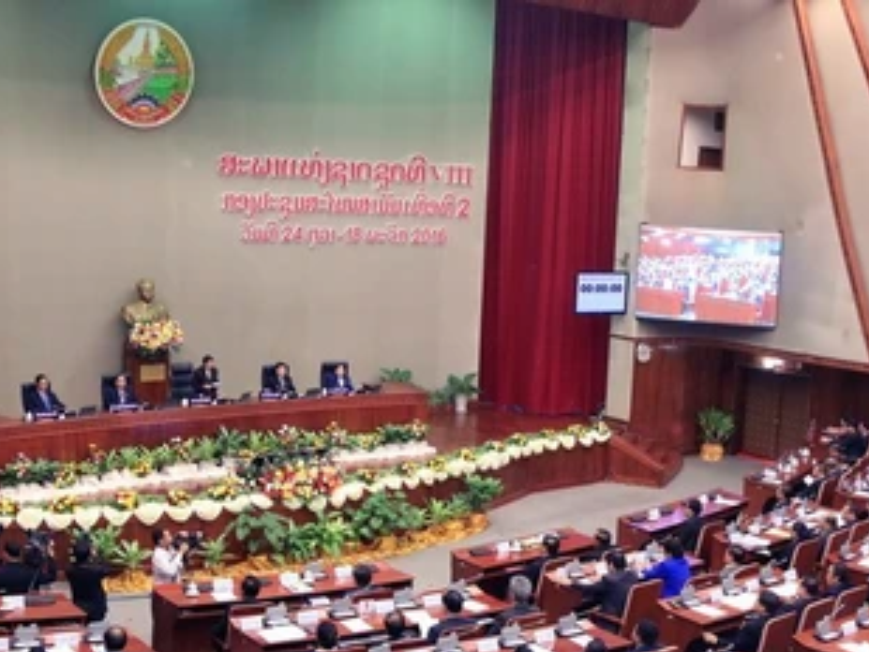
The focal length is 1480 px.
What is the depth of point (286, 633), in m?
10.16
